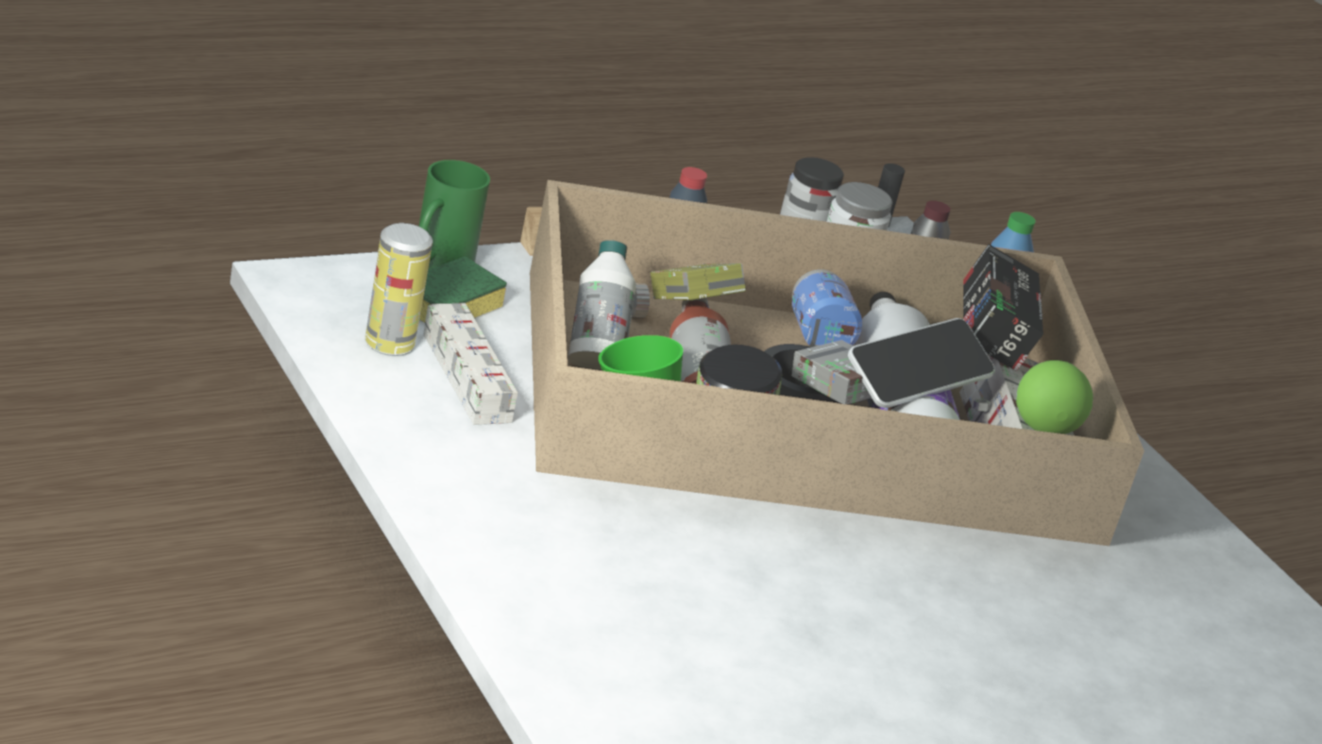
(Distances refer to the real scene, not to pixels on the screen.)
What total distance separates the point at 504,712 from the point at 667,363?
1.704ft

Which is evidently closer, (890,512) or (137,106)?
(890,512)

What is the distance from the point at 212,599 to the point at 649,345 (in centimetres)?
98.1

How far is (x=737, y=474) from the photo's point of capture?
7.655 feet

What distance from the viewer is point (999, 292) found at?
8.272ft

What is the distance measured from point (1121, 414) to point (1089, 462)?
80 millimetres

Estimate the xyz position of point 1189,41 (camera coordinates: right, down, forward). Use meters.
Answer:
(1.285, -0.805, 5.679)

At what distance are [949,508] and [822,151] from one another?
7.937 ft

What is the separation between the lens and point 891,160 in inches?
187.09

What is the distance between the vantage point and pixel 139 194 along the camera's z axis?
4019mm

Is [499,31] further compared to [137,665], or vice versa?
[499,31]

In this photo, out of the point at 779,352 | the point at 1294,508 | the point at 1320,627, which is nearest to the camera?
the point at 1320,627

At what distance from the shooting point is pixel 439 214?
8.409ft

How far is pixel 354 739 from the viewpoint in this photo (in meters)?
2.951

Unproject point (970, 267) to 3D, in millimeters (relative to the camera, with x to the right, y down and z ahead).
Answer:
(354, -120, 2676)

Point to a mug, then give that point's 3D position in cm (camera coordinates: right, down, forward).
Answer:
[453,210], at (-22.7, -17.7, 255.7)

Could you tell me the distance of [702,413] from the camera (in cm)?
229.2

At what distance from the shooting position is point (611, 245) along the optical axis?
8.191 feet
